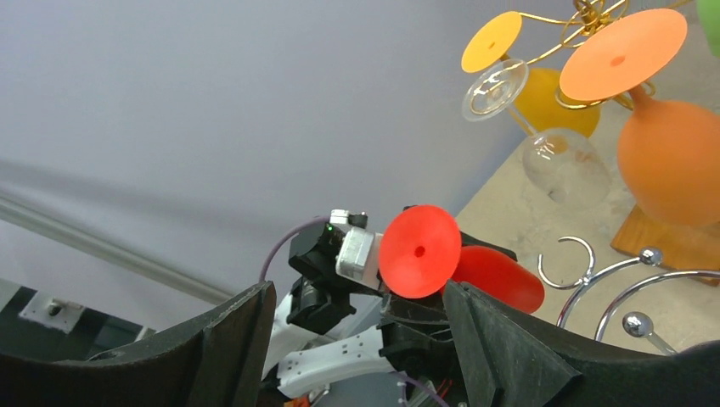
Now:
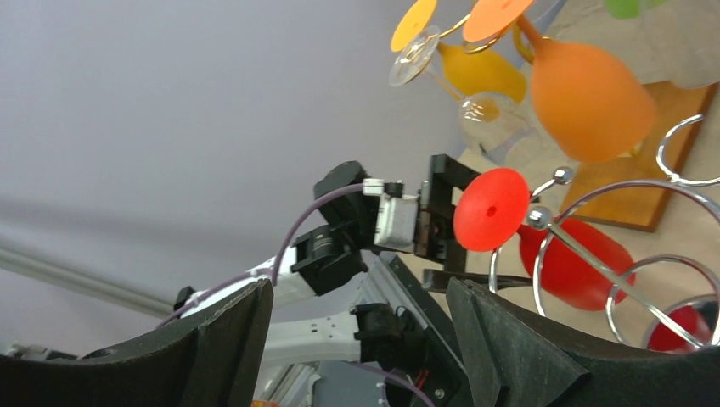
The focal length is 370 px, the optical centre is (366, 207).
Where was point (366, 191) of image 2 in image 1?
moved
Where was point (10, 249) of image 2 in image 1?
[56, 220]
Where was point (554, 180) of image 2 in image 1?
[641, 257]
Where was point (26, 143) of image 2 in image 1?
[75, 119]
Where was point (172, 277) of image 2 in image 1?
[205, 258]
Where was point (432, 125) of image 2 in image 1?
[478, 128]
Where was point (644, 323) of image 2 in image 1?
hidden
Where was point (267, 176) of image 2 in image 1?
[306, 168]
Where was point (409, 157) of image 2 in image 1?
[450, 158]
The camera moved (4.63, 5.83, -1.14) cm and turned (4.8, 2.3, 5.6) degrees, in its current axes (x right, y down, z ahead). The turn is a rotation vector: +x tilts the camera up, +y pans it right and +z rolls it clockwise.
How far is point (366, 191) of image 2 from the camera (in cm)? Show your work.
In image 1: it moved, so can't triangulate
Estimated depth ~ 37.7 cm
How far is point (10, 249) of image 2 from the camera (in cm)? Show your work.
In image 1: (56, 220)
Lens distortion: small
Without the rotation = (56, 220) rotated by (-4.8, -2.3, -5.6) degrees = (31, 285)
Shift in y = 285 - 249 = 36 px
Pixels from centre = 285 - 207 = 78 px
Depth = (focal length * move down - pixels from centre * move ahead) / shift = (370 * 5.83 - 78 * (-1.14)) / 36 = (2157.1 - (-88.92)) / 36 = 2246.02 / 36 = 62.4 cm
